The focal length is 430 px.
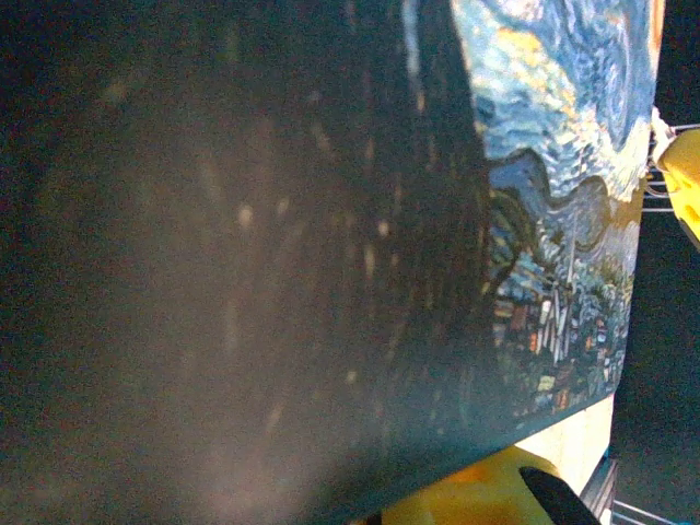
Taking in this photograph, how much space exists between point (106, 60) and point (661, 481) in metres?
0.781

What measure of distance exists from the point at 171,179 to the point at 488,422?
0.193 feet

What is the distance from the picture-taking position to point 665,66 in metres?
0.578

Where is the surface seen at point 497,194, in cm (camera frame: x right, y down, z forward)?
(2.3, -1.1, 6.8)

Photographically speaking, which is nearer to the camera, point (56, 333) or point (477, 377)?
point (56, 333)

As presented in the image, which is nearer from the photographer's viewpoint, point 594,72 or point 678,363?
point 594,72

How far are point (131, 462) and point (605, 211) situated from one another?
107 mm

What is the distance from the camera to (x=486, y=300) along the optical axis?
0.218 ft

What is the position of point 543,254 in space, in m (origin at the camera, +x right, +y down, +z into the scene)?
(0.037, -0.001, 0.080)

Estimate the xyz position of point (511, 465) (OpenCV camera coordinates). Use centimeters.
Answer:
(2.4, 3.0, 6.3)

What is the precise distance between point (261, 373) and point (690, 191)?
0.190 metres

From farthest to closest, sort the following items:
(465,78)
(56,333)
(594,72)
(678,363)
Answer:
(678,363)
(594,72)
(465,78)
(56,333)

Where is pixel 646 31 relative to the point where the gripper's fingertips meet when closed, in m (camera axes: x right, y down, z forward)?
(0.072, -0.091, 0.011)

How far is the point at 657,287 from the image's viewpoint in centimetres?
58.4

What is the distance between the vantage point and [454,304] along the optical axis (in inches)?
2.39

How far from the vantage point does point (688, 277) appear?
56.2 cm

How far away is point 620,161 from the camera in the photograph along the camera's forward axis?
0.104 metres

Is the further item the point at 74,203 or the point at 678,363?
the point at 678,363

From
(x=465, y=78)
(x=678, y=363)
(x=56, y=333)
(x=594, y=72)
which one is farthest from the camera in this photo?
(x=678, y=363)

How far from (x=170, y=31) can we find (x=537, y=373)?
0.078 metres

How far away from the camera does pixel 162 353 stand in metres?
0.034

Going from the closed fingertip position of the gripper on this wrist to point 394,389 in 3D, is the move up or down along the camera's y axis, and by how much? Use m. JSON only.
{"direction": "up", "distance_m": 0.018}

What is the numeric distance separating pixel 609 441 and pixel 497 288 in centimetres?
71.1

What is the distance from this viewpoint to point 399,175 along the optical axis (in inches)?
2.06

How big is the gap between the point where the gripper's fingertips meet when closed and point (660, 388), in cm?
66.6

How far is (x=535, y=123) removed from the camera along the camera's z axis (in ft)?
0.245

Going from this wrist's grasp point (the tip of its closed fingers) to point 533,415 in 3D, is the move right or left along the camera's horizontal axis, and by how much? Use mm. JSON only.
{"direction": "right", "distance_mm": 33}
